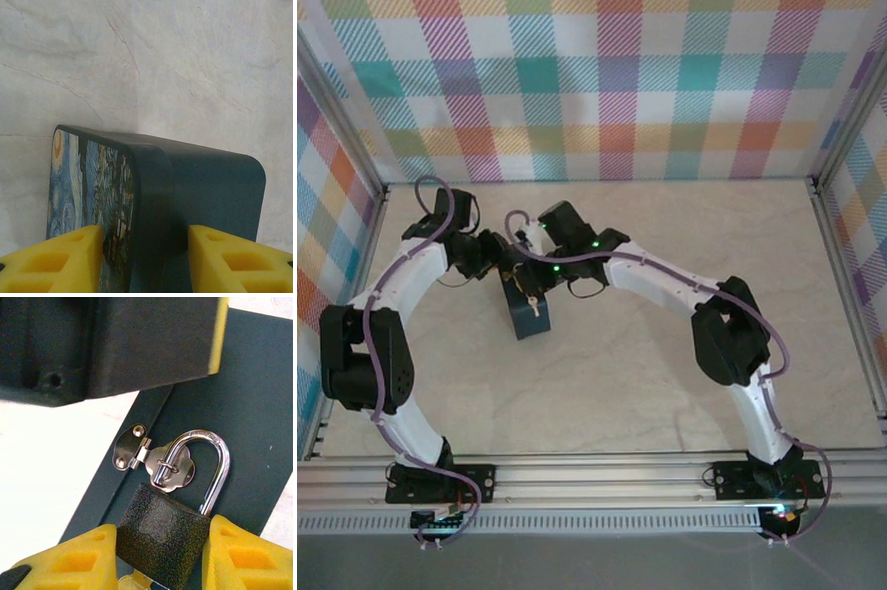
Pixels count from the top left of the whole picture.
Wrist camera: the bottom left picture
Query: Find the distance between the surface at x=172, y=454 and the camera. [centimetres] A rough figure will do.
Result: Close to 11 cm.
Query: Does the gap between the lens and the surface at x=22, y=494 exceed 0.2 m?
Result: Yep.
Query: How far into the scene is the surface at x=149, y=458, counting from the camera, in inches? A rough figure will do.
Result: Looks like 4 in.
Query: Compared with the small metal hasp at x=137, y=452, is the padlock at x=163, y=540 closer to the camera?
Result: Yep.
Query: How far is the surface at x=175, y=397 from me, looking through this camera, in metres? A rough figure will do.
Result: The surface at x=175, y=397 sits about 0.11 m away.
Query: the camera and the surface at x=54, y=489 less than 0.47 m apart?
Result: Yep.
